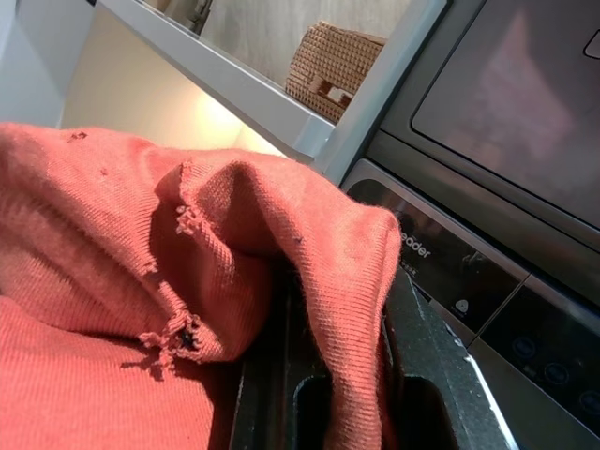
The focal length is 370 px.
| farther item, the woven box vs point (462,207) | The woven box |
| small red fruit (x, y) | No small red fruit visible |
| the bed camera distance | Not visible |
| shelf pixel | (252,88) |
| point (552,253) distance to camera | 26 cm |
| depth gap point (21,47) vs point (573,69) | 88 cm |
